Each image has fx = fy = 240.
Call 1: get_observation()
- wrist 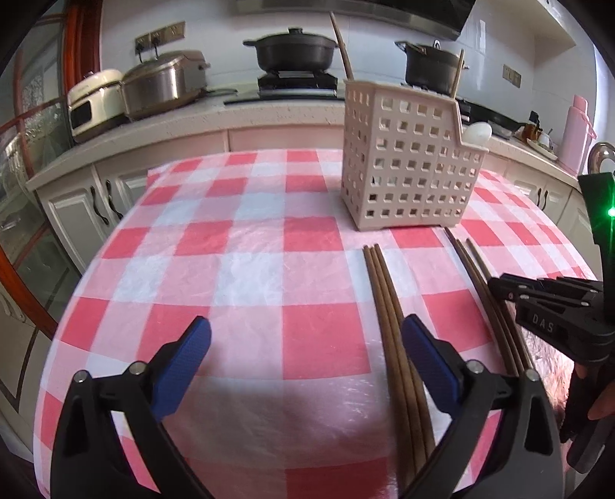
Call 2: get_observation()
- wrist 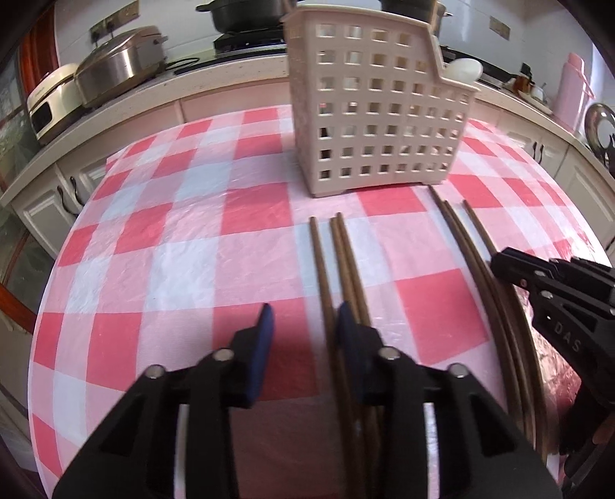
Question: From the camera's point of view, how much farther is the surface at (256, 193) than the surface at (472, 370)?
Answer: 9.7 cm

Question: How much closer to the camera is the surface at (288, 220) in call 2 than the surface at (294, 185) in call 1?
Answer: 14.0 cm

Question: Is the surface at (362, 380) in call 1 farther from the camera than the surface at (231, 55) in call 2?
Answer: no

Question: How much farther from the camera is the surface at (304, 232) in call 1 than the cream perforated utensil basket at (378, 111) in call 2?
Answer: 10.1 cm

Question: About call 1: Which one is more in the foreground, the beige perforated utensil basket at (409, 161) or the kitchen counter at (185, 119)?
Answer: the beige perforated utensil basket

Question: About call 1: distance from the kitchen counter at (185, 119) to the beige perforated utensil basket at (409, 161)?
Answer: 40.3 cm

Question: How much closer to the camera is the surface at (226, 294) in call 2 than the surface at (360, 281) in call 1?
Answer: 5.1 cm

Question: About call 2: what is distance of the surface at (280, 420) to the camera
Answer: 9.6 cm

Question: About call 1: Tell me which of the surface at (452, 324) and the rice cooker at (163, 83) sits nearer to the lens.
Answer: the surface at (452, 324)

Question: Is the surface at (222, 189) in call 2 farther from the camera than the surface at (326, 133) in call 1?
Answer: no

